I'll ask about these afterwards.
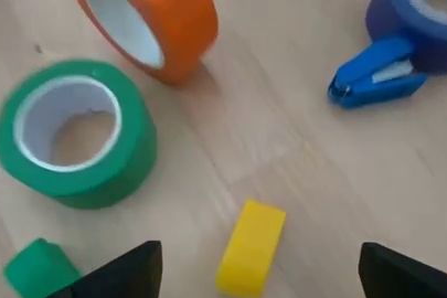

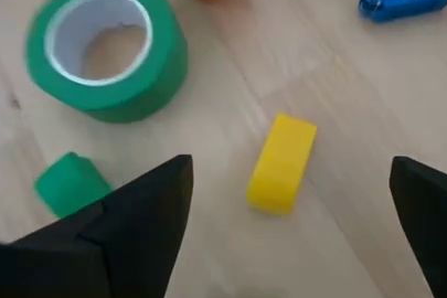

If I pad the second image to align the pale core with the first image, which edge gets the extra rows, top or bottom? top
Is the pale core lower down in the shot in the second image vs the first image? no
